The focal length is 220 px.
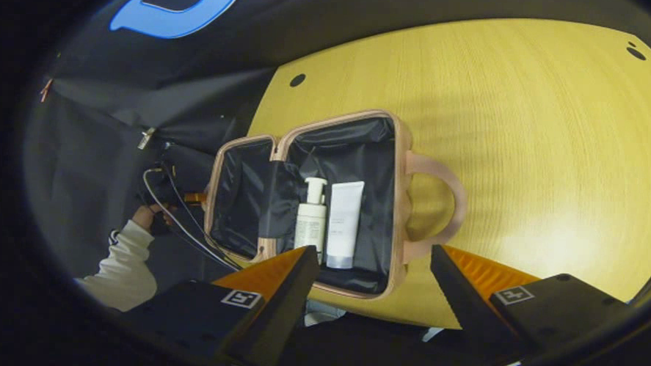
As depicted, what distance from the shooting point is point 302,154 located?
16.28 inches

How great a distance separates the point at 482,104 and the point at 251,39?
58.1 centimetres

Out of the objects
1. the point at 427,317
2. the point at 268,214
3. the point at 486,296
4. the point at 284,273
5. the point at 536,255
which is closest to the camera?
the point at 486,296

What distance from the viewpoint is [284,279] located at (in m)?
0.10

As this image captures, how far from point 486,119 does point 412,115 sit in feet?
0.40

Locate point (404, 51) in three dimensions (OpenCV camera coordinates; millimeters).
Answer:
(150, -314, 363)

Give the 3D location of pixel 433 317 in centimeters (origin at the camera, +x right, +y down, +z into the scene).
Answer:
(14.5, 23.2, 23.7)

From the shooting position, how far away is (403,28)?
0.37 metres

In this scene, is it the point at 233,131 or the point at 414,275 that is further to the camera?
the point at 233,131

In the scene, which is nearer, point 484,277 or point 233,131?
point 484,277

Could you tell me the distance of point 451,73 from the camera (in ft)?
0.97

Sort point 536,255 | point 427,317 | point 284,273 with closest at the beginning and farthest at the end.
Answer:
point 284,273 < point 536,255 < point 427,317

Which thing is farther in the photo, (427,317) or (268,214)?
(268,214)

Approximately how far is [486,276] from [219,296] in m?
0.13

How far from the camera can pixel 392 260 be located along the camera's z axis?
0.24m

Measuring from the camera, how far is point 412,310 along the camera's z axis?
0.856ft

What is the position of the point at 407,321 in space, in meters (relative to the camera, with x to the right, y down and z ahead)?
(0.113, 0.249, 0.260)

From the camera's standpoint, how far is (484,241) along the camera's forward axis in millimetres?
226

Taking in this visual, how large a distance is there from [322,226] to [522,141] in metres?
0.35

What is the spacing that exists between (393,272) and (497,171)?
0.21 metres

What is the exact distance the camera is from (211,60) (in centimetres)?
46.3

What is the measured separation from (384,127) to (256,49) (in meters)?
0.50

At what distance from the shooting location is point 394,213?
0.24 meters
